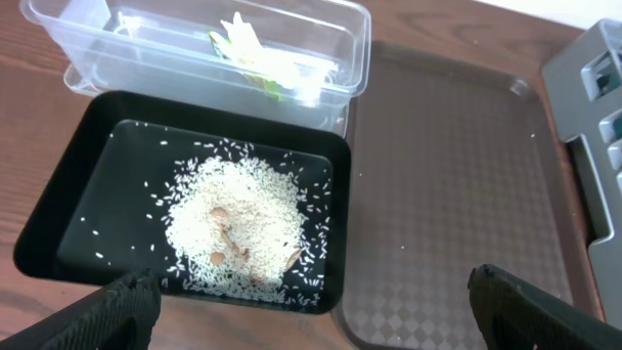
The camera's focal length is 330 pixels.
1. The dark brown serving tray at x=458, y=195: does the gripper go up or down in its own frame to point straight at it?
down
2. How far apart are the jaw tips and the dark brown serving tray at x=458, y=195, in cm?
36.1
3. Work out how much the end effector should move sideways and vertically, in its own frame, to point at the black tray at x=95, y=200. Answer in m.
0.213 left, 0.100 down
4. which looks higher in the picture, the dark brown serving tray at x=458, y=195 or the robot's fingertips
the dark brown serving tray at x=458, y=195
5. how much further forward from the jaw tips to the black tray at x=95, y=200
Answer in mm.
205
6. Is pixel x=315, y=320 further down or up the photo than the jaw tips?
down
